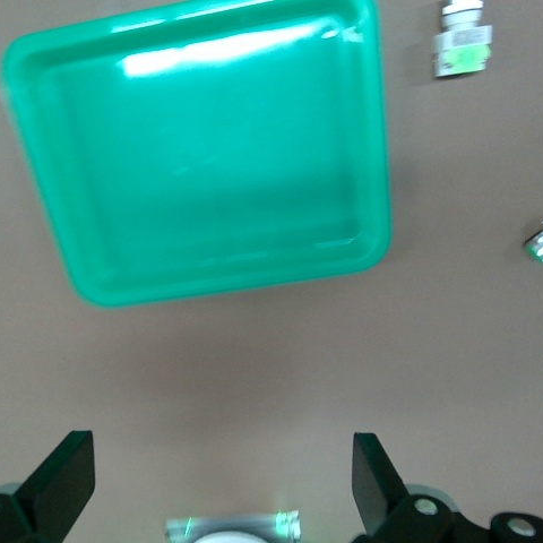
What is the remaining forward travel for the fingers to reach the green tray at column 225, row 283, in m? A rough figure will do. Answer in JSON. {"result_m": 0.30}
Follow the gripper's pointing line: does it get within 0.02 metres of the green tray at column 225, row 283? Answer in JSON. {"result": false}
